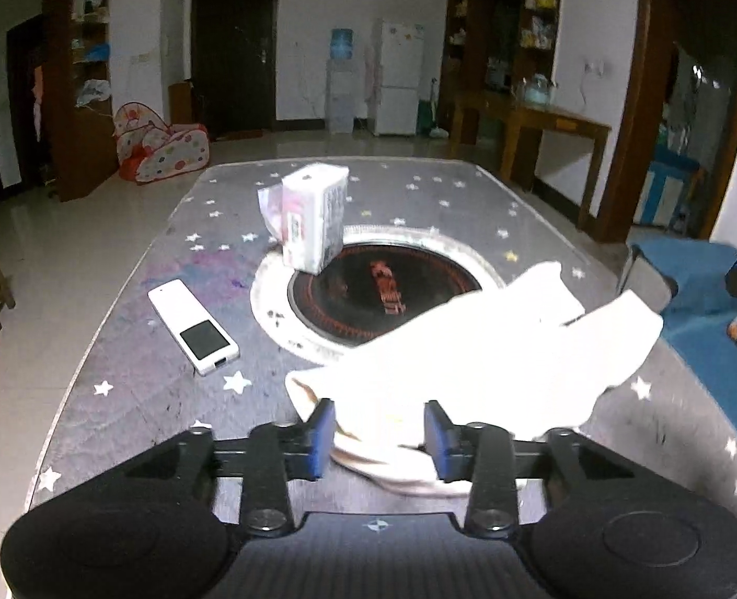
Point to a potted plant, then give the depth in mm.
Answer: I can't tell, because I don't see any potted plant.
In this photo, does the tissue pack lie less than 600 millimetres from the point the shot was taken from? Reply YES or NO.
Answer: YES
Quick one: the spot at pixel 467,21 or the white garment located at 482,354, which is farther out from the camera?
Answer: The spot at pixel 467,21 is farther.
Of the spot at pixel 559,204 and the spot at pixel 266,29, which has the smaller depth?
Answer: I'd say the spot at pixel 559,204.
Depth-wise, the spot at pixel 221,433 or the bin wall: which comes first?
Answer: The camera can't see the bin wall from here.
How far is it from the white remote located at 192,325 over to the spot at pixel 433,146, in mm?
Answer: Close to 4144 millimetres.
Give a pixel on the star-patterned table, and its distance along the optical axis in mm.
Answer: 210,239, 555 millimetres
